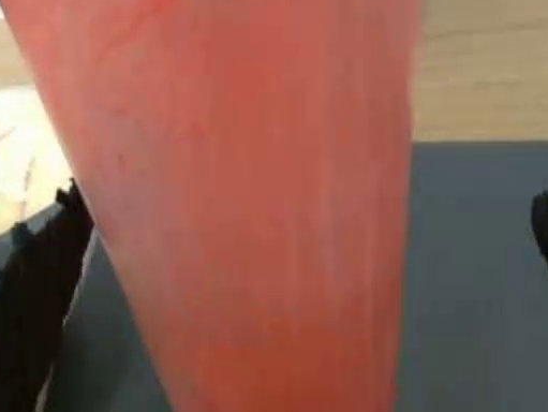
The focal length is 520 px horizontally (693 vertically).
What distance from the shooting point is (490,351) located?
22.0 centimetres

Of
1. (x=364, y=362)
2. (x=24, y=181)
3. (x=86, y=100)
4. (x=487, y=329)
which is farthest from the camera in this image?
(x=24, y=181)

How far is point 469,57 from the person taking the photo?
1.242ft

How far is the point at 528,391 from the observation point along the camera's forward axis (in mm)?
206

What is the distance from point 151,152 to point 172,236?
0.013 meters

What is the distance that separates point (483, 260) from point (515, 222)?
0.096 feet

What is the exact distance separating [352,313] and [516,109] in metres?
0.271

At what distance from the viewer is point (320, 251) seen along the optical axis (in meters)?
0.090

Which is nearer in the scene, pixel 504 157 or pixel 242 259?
pixel 242 259

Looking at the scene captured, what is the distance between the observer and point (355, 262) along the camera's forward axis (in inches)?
3.78

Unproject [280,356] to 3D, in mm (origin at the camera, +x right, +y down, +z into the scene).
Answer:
(1, 22, 100)

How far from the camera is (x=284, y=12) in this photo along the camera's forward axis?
0.067 meters

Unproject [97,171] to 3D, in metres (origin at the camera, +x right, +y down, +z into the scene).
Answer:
(-0.029, -0.004, 0.086)

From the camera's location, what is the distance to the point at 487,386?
0.210 m

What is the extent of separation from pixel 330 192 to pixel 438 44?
0.348m

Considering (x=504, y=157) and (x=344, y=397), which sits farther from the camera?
(x=504, y=157)

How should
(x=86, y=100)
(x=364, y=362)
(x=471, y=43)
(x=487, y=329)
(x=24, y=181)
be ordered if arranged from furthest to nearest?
(x=471, y=43)
(x=24, y=181)
(x=487, y=329)
(x=364, y=362)
(x=86, y=100)

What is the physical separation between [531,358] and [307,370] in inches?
5.92

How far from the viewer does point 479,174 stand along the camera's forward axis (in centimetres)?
29.3

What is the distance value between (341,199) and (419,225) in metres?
0.198

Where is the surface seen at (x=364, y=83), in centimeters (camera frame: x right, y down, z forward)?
(1.3, -1.4, 7.8)

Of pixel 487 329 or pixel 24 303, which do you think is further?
pixel 487 329

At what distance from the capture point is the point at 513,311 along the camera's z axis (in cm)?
23.1
